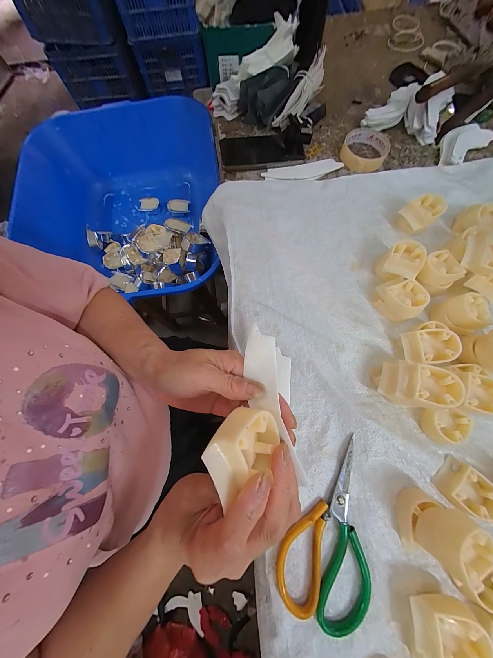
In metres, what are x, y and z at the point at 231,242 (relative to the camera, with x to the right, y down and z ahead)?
(-0.026, -0.149, 0.376)

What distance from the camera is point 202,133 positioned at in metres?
0.602

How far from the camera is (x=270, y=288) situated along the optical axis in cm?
34.5

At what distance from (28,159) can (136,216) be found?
27.5 centimetres

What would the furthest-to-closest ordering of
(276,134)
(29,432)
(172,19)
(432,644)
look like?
(172,19) > (276,134) > (432,644) > (29,432)

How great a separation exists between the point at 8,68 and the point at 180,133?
6.266 feet

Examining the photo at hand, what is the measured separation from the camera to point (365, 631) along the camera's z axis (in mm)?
237

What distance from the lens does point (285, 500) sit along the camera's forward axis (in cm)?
14.5

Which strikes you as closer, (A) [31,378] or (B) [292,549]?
(A) [31,378]

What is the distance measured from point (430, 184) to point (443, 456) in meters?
0.460

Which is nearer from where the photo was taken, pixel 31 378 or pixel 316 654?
pixel 31 378

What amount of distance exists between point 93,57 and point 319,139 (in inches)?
61.64

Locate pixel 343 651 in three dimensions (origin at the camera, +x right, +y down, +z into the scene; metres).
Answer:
(0.103, 0.343, 0.232)

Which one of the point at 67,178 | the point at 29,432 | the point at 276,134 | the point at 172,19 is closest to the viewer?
the point at 29,432

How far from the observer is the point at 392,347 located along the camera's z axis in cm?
32.6

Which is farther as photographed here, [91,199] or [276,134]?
[91,199]

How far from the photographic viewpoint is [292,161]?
425 mm

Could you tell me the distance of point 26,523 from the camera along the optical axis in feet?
0.489

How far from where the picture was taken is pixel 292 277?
346 mm

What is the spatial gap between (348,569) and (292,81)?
770 mm

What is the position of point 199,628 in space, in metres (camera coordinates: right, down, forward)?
(-0.164, 1.045, 0.763)

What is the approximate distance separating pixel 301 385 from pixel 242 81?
57.6 centimetres

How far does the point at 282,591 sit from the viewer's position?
0.807ft
